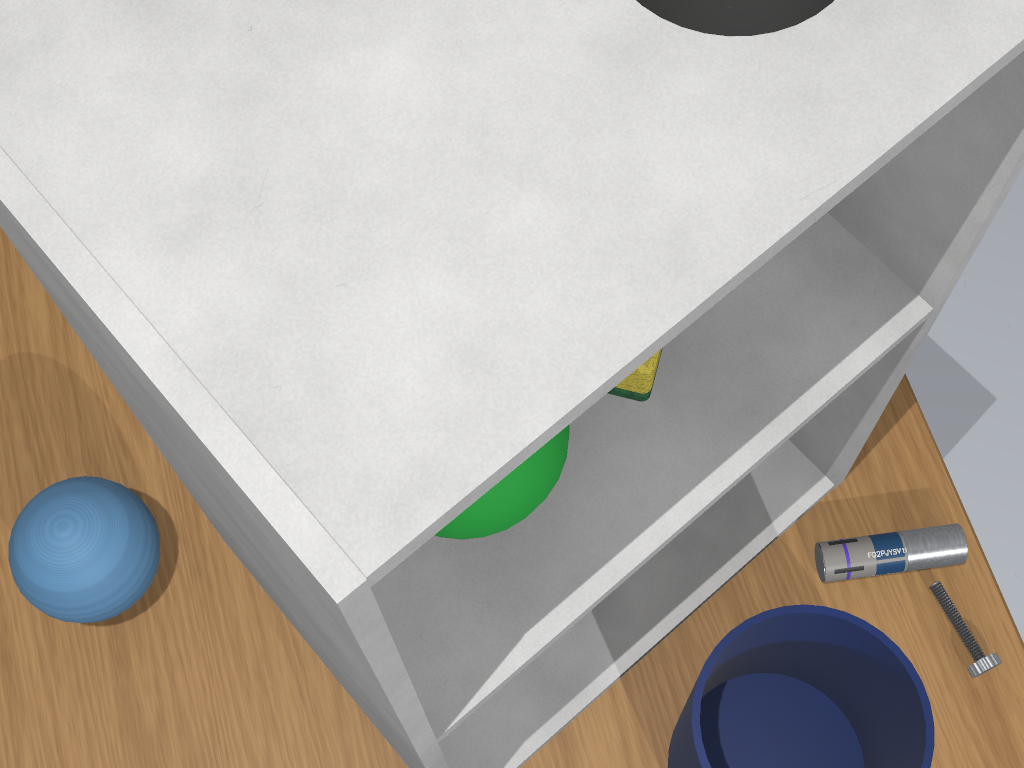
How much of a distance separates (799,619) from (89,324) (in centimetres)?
30.8

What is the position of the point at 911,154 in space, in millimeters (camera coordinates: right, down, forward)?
(124, -71, 446)

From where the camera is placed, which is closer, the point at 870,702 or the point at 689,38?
the point at 689,38

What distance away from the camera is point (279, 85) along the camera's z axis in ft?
1.032

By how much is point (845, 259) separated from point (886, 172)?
0.152 feet

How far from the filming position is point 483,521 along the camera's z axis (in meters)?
0.425

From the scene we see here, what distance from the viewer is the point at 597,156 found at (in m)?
0.305

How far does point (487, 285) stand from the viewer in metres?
0.294

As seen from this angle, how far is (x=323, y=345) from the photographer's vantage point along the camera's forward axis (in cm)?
28.9

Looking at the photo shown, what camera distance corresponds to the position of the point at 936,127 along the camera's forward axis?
42.6cm

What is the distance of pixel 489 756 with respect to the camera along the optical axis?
2.031ft

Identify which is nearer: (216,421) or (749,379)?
(216,421)

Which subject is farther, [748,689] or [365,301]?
[748,689]

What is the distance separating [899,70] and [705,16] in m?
0.044

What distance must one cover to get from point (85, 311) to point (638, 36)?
0.137m

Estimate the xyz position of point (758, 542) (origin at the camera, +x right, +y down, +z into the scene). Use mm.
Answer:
(112, 72, 654)

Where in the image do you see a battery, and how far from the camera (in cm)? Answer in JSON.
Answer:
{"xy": [891, 552], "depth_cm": 63.9}

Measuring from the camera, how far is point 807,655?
592 millimetres
